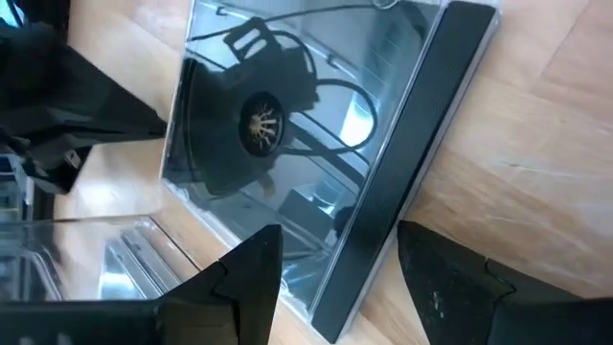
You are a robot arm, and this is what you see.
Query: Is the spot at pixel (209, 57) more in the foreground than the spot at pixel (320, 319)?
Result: No.
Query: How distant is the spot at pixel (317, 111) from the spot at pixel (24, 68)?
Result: 161 millimetres.
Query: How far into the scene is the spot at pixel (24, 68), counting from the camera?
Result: 161 millimetres.
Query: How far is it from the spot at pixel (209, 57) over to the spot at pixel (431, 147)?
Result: 125 millimetres.
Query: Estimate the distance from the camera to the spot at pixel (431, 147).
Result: 87 millimetres.
